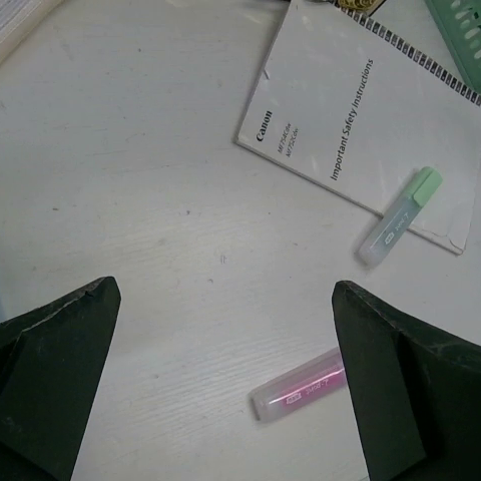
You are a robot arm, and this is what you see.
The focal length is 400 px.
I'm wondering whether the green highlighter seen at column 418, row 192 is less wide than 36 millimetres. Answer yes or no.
Yes

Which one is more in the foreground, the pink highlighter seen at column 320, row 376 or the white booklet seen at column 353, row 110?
The pink highlighter

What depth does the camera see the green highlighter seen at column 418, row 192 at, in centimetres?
~36.3 centimetres

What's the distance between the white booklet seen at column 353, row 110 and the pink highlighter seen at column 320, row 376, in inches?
~9.6 inches

